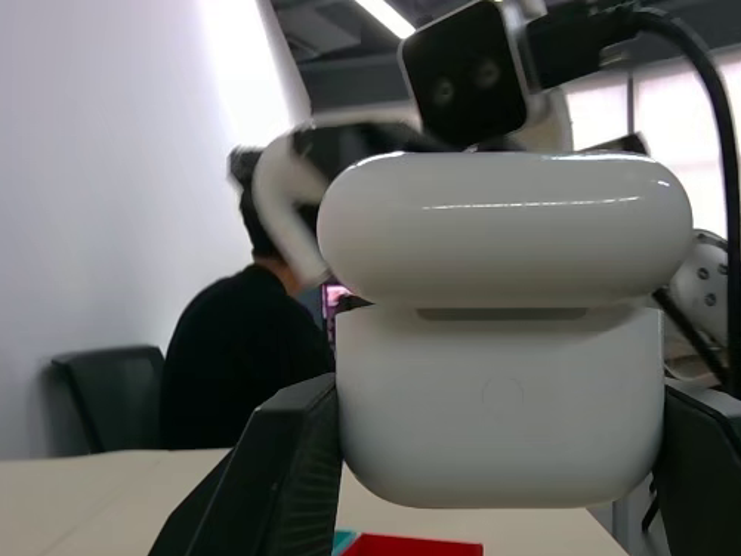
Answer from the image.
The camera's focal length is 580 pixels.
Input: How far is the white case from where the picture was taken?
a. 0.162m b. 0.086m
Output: b.
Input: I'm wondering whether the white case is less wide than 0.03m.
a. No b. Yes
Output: a.
